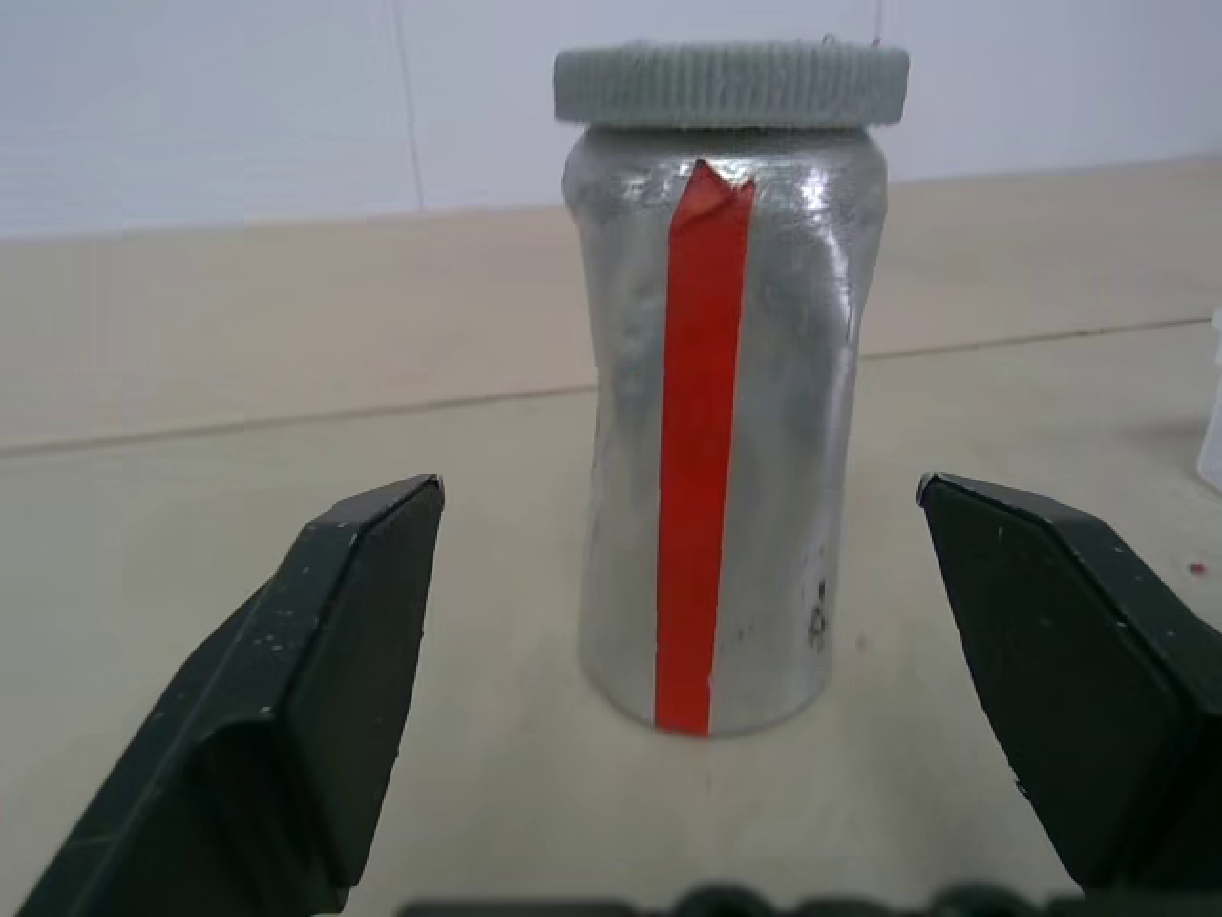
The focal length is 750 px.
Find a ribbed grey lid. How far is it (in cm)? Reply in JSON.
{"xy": [770, 85], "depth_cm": 8.7}
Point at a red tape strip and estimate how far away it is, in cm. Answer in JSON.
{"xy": [711, 224], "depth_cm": 9.4}
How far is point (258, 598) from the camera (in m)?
0.068
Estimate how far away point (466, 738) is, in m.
0.125
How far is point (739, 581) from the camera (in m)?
0.116
